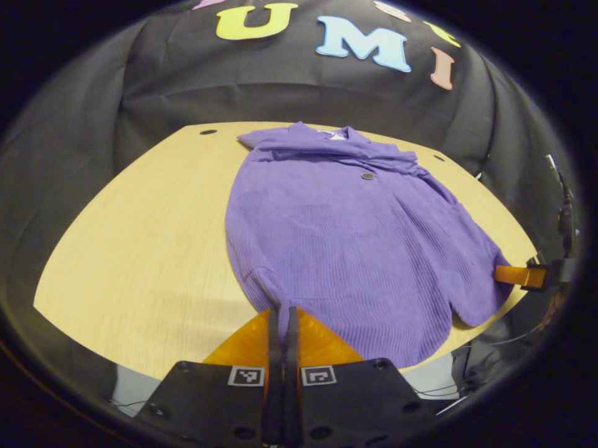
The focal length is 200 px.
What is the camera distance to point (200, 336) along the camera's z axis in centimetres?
12.6

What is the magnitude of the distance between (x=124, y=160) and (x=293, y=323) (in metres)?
1.145

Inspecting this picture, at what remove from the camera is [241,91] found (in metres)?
0.587

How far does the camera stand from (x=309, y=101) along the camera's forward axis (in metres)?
0.635

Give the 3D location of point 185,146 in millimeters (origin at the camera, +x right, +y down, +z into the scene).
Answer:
(-299, -243, 438)

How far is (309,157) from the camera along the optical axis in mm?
395

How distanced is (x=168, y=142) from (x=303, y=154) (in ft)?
1.425

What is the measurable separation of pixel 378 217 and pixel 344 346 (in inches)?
8.62

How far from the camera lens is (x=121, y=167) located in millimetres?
694

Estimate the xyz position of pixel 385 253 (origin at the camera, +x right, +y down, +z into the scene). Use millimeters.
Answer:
(104, 39, 220)

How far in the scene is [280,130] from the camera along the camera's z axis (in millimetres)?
496

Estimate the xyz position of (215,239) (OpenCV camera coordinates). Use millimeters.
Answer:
(-94, 20, 212)

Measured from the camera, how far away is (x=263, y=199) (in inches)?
10.66

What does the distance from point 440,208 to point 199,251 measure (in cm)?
41.0

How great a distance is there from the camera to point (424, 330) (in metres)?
0.141

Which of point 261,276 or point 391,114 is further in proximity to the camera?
point 391,114

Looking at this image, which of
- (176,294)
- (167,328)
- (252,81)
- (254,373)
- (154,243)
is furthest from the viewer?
(252,81)

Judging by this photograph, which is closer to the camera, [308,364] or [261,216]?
[308,364]

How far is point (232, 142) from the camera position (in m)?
0.466

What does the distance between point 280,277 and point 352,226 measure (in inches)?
4.91

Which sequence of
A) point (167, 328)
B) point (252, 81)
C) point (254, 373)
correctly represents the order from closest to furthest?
1. point (254, 373)
2. point (167, 328)
3. point (252, 81)

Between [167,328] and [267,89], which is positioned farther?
[267,89]

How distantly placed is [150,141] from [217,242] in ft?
3.167
